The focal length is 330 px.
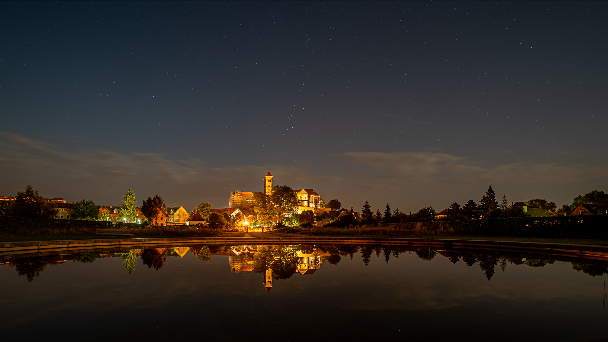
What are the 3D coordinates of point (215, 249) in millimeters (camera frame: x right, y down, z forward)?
(-5713, 5056, 21469)

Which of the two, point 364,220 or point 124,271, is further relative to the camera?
point 364,220

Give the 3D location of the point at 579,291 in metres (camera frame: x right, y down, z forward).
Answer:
(7.90, 3.45, 9.50)

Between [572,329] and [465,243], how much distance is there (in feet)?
56.4

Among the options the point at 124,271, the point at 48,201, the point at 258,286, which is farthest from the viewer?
the point at 48,201

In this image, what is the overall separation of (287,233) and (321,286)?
30.7 meters

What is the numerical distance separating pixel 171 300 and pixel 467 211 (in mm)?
58553

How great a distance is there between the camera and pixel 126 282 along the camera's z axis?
10.6 meters

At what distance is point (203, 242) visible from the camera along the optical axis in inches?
976

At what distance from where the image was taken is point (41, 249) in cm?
1828

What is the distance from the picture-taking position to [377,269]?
13500mm

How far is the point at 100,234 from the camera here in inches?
932

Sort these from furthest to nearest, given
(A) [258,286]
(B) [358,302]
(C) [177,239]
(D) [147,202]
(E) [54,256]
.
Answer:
1. (D) [147,202]
2. (C) [177,239]
3. (E) [54,256]
4. (A) [258,286]
5. (B) [358,302]

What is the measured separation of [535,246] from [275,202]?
147ft

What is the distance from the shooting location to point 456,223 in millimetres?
31172

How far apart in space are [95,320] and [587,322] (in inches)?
401

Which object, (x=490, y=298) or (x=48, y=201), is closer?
(x=490, y=298)

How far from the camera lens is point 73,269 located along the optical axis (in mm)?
12859

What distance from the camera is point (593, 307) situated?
8000 millimetres

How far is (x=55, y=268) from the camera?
12891 mm

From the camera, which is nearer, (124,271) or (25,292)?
(25,292)

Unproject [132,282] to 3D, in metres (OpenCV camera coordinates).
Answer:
(-5.42, 3.54, 10.49)

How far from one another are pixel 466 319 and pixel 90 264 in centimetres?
1436
